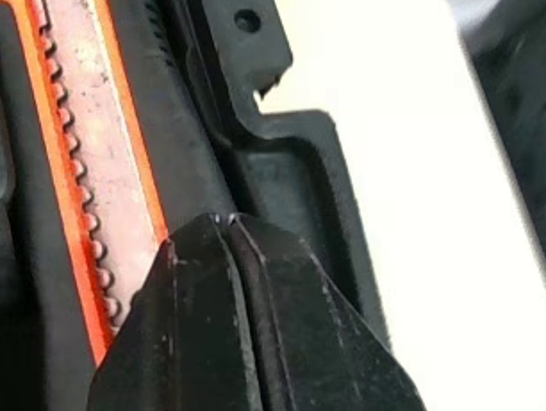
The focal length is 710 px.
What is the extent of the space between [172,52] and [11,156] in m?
0.034

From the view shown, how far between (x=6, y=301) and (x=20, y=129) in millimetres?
27

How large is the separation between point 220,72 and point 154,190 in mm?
23

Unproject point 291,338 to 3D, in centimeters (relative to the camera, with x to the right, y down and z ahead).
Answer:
(0.2, 1.3, 6.8)

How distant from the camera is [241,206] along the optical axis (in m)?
0.117

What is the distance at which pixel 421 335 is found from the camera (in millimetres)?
145

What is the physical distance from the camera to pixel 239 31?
0.120 meters

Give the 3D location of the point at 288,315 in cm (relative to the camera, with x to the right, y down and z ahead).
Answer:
(0.1, 1.1, 7.1)

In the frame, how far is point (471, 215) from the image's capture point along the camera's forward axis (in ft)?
0.521

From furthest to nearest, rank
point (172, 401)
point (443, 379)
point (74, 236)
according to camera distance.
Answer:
1. point (443, 379)
2. point (74, 236)
3. point (172, 401)

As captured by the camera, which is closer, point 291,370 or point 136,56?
point 291,370

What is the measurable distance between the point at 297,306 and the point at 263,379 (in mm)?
10

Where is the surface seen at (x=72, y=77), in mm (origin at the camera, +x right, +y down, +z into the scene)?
(-33, -21, 113)

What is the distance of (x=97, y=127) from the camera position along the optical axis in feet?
0.365

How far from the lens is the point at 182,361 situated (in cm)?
6.4

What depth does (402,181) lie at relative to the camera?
15.5 centimetres

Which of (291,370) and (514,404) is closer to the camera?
(291,370)

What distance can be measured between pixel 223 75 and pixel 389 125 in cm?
5.4

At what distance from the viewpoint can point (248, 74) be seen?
0.388ft

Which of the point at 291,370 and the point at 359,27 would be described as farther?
the point at 359,27

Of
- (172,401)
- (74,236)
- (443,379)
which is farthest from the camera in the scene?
(443,379)

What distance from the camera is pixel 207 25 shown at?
0.389 feet

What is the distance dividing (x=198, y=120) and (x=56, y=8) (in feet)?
0.103
